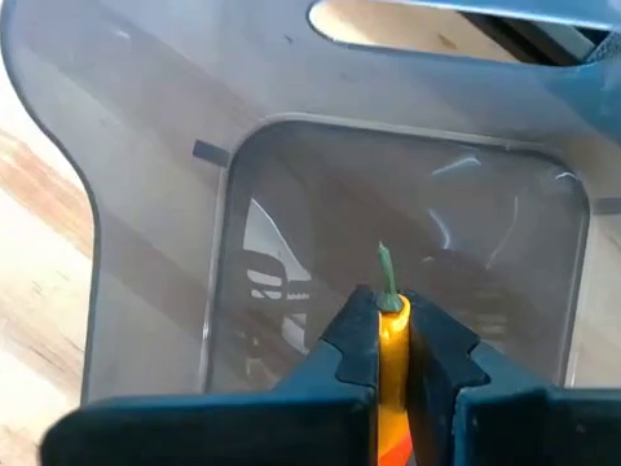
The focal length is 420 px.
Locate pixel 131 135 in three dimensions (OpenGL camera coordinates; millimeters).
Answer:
(-60, 33, -148)

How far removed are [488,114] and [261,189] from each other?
3.12 inches

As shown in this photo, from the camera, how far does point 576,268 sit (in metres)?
0.131

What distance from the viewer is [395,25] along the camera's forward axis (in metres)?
0.136

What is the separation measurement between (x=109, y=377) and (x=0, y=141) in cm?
8.8

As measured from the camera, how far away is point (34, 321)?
154 mm

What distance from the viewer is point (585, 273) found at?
0.430 feet

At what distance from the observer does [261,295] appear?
14.4cm

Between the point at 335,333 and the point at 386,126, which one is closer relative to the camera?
the point at 335,333

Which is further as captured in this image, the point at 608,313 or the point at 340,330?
the point at 608,313

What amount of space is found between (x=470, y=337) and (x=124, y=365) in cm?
12.3

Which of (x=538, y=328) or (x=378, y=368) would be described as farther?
(x=538, y=328)

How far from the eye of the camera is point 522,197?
0.436ft

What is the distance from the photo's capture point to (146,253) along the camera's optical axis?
0.488 ft

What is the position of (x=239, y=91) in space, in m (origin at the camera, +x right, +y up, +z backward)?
(-0.023, 0.047, -0.143)

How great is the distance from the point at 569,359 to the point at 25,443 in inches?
7.49

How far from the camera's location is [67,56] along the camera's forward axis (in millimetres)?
149

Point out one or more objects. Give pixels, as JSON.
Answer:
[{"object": "green stalk", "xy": [388, 276]}]
